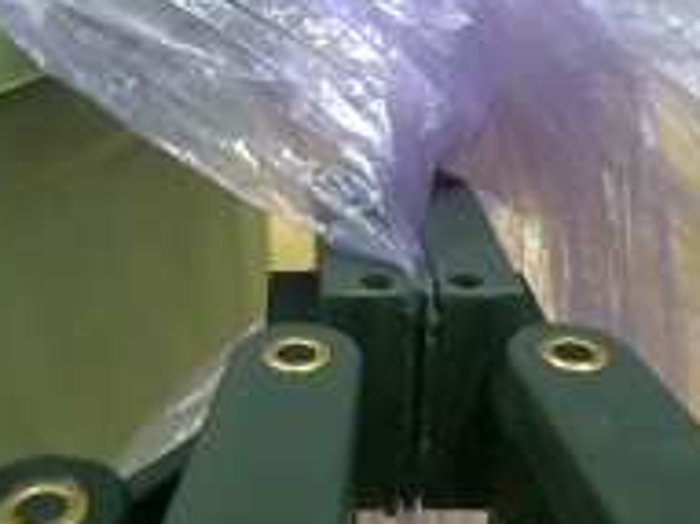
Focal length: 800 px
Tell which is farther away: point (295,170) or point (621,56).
point (621,56)

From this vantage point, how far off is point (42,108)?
Roughly 0.122 meters from the viewpoint.

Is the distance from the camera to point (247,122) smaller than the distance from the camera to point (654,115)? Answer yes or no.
yes

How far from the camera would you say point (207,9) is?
It's 0.102 meters away.

